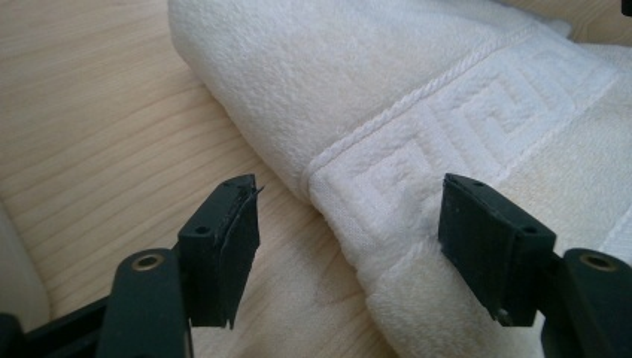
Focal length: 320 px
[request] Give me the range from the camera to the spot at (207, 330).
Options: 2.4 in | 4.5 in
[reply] 4.5 in
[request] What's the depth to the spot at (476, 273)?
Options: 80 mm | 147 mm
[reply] 80 mm
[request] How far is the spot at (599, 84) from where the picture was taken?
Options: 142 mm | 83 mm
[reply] 142 mm
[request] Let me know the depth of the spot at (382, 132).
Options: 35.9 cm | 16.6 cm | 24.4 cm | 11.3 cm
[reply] 11.3 cm
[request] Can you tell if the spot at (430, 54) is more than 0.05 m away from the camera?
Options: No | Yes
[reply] Yes
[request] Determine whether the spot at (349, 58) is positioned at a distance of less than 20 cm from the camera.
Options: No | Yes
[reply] Yes
